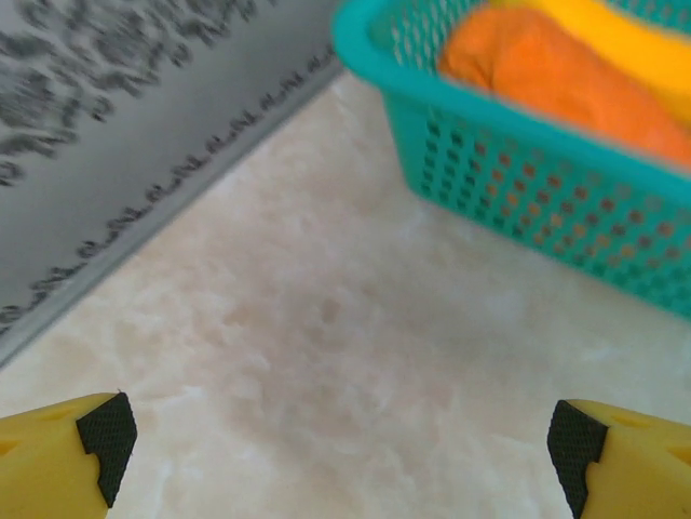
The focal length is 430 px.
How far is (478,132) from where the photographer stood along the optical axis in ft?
0.546

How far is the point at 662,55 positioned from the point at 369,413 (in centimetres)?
22.5

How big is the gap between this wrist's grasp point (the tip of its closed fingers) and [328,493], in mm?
111

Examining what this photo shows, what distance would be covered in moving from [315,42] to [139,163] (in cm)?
18.0

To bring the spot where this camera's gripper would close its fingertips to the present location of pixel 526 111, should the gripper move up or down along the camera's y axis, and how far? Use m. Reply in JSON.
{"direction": "up", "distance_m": 0.085}

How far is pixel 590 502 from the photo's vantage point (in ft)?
0.265

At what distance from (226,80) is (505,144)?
217 mm

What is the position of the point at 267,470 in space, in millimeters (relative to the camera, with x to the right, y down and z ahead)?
(-32, 92, 188)

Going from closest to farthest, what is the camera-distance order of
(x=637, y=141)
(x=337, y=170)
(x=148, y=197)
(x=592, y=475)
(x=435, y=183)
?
(x=592, y=475), (x=637, y=141), (x=435, y=183), (x=337, y=170), (x=148, y=197)

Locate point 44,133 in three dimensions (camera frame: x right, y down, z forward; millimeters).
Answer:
(-155, -68, 221)

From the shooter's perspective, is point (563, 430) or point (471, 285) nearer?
point (563, 430)

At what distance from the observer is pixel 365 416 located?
19.8cm

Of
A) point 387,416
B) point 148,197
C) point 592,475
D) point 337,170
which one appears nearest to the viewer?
point 592,475

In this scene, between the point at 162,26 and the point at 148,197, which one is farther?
the point at 148,197

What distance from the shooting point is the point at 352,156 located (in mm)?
272

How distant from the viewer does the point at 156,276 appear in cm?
23.4

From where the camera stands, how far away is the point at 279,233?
246mm

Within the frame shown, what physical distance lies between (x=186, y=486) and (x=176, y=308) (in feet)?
0.282

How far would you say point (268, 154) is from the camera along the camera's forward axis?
27.5 cm

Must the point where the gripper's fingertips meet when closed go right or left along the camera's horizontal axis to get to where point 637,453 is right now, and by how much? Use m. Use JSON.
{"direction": "right", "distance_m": 0.048}

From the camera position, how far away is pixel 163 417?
0.199 metres

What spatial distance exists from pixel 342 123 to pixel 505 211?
0.423ft

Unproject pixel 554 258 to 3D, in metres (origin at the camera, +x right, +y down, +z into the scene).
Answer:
(0.117, -0.002, 0.229)

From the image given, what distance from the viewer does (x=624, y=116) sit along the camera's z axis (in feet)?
0.540

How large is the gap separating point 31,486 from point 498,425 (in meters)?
0.182

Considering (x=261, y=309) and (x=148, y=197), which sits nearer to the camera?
(x=261, y=309)

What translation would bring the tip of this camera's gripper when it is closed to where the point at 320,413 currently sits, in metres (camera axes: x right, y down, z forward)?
(-0.009, 0.036, 0.105)
